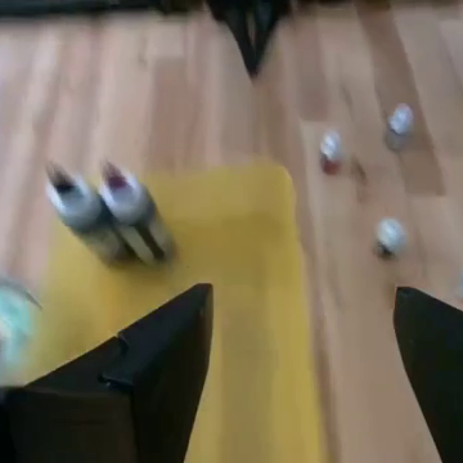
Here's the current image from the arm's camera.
The white-capped bottle at (x=401, y=121) vs. the small bottle at (x=126, y=197): which is farther from the gripper fingertips?
Options: the white-capped bottle | the small bottle
-> the white-capped bottle
To bring the small bottle at (x=126, y=197) to the white cap at (x=392, y=238), is the motion to the right or to the left in the image?
Options: right | left
-> right
Would the fingertips overshoot the level of the white cap at (x=392, y=238) were the gripper moved 0.13 m forward along its axis?
Options: Yes | No
-> No
In the image, to move the white-capped bottle at (x=401, y=121) to the white cap at (x=392, y=238), is the direction down or up?
Options: down | up
-> down
